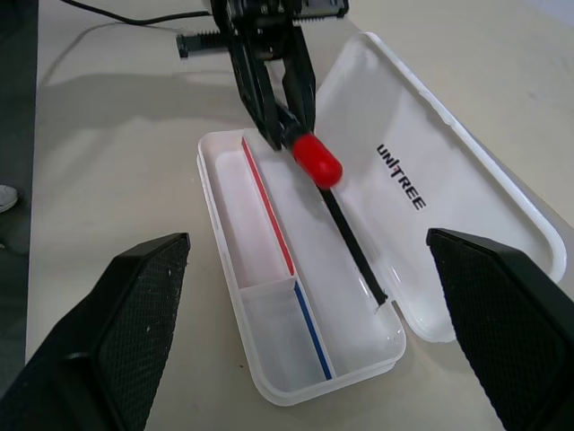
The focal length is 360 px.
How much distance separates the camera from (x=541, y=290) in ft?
0.213

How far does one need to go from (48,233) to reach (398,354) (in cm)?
23.1

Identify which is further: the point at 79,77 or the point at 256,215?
the point at 79,77

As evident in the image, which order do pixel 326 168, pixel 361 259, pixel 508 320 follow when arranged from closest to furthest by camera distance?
pixel 508 320 < pixel 326 168 < pixel 361 259

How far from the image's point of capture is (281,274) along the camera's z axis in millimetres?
223

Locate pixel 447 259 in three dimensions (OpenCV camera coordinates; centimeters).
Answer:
(4.4, 1.2, 9.3)

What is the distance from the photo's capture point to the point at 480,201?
0.595 feet

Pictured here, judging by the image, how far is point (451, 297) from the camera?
0.294 feet

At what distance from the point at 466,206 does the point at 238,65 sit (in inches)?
6.08

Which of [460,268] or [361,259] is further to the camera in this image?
[361,259]

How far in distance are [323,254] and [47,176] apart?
212mm

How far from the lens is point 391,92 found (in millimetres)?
217

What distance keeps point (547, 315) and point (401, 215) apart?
0.167 meters

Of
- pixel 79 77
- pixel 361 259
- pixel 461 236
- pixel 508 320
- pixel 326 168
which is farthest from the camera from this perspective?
pixel 79 77

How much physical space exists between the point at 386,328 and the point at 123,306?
0.581ft

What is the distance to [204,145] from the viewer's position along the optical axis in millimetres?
279

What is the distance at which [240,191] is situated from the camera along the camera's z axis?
0.263 metres

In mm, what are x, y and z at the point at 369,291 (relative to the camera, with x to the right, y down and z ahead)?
(56, 49, 226)

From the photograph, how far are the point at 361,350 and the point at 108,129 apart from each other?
0.264 m

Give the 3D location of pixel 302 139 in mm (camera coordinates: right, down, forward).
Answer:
(11, -41, 193)

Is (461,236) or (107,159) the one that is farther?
(107,159)

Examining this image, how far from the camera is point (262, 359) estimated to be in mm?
187

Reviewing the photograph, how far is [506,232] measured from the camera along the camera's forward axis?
0.560 ft
